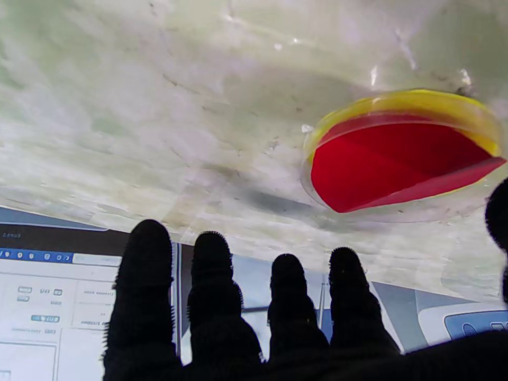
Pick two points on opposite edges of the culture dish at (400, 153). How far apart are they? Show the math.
Physical size ≈ 8.5 cm
Opposite edges: (302, 167), (500, 125)
Size in pixels = √((500 - 302)² + (167 - 125)²) = 202 px
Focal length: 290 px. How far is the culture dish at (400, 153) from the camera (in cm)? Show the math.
Depth = focal length × physical size / size in pixels = 290 × 8.5 / 202 = 12.2 cm
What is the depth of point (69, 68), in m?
0.11
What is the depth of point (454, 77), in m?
0.09
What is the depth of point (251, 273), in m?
0.41
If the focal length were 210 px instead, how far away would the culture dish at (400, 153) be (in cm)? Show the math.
Depth = focal length × physical size / size in pixels = 210 × 8.5 / 202 = 8.8 cm
